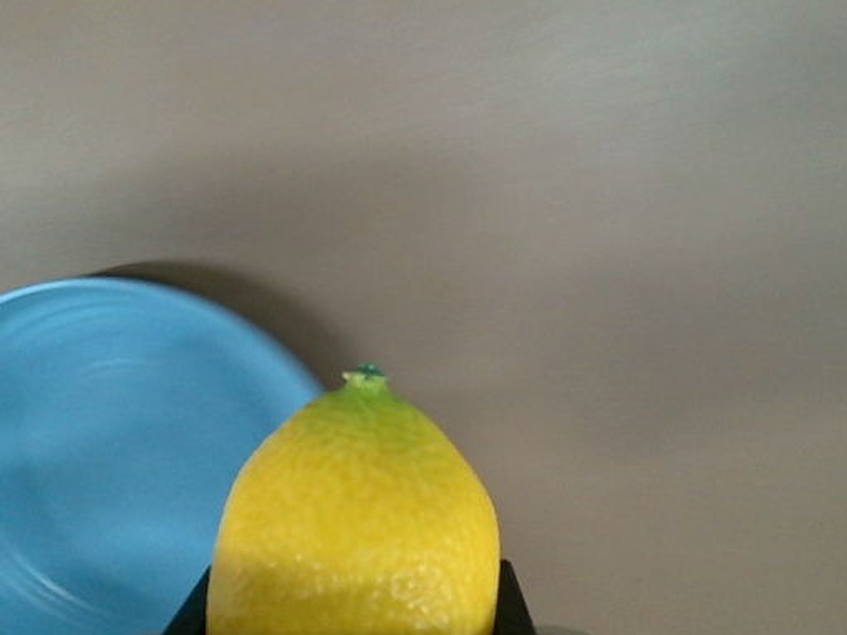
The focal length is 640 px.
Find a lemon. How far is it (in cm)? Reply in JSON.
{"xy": [352, 599], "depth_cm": 10.9}
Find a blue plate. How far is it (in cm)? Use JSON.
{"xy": [75, 425], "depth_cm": 29.0}
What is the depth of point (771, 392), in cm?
27.9
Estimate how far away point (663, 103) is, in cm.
24.4
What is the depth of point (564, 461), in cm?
29.3
